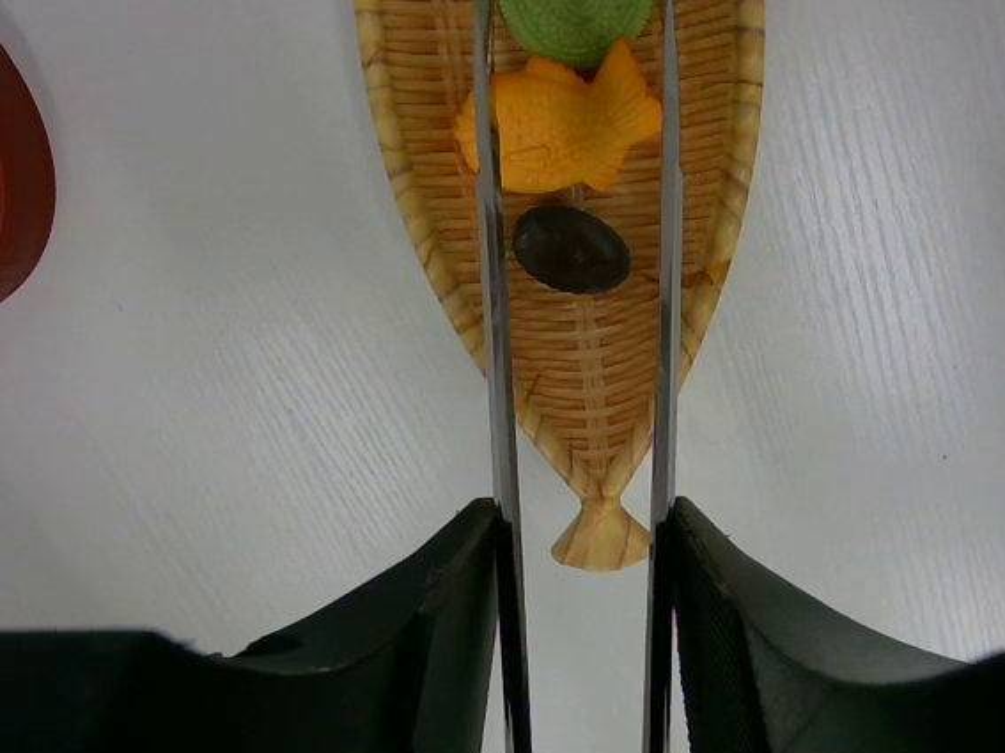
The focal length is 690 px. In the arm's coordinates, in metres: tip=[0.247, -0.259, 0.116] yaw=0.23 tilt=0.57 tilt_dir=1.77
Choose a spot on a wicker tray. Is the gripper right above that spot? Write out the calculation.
Wicker tray: pixel (585, 353)
Where the gripper would land: (579, 426)
Gap right in the image ≈ 0.002 m
Gap up in the image ≈ 0.019 m
Image right, in the arm's axes = (cos(yaw), sin(yaw)) = (cos(0.23), sin(0.23)) = (0.974, 0.228)
Image up, in the arm's axes = (-sin(yaw), cos(yaw)) = (-0.228, 0.974)
Move = gap right × image right + gap up × image up = 0.002 × (0.974, 0.228) + 0.019 × (-0.228, 0.974) = (-0.002, 0.019) m
Target = tip + move = (0.247, -0.259) + (-0.002, 0.019) = (0.245, -0.240) m
Distance to move = √((-0.002)² + 0.019²) = 0.019 m
Lined up (within 0.02 m)? 0.019 < 0.02, so yes
